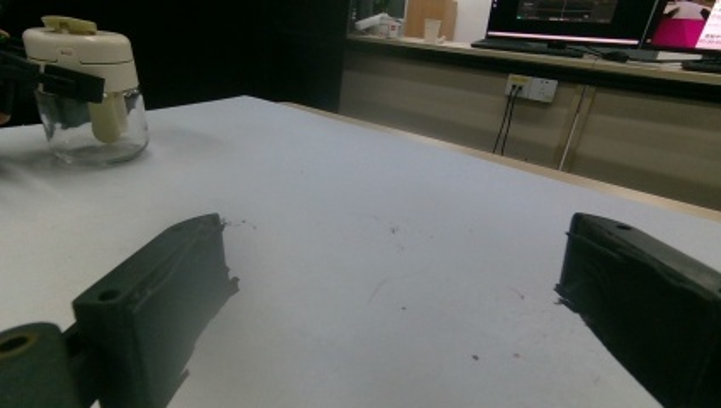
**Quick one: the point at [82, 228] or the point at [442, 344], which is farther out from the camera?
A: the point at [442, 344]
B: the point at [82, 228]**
B

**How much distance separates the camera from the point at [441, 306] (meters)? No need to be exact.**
0.2 metres.

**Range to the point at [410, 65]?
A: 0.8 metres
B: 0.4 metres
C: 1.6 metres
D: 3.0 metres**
C

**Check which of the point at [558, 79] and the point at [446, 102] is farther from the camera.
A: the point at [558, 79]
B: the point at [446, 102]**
B

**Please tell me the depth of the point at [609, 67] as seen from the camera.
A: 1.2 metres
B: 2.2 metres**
A

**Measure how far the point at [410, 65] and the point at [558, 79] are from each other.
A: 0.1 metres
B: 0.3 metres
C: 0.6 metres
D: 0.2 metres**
C

